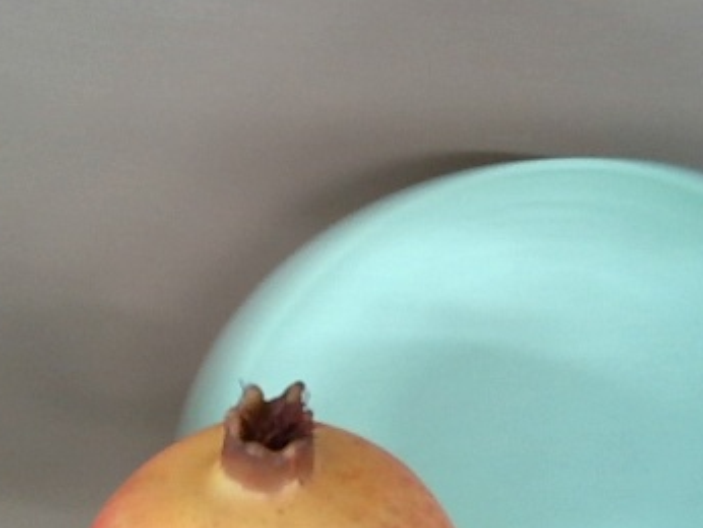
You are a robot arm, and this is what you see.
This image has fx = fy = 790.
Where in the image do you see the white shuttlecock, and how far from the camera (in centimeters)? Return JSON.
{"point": null, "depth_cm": null}
